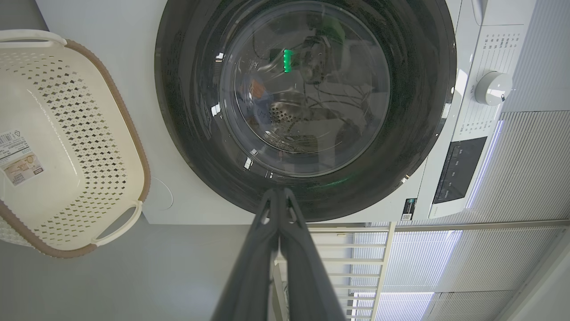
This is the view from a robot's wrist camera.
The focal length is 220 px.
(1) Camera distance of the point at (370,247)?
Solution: 54.6 in
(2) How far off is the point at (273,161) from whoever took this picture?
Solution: 17.8 in
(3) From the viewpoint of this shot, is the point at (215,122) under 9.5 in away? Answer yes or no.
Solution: no
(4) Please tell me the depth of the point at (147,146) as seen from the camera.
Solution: 17.5 in
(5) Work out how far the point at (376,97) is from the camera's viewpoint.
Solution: 14.8 in
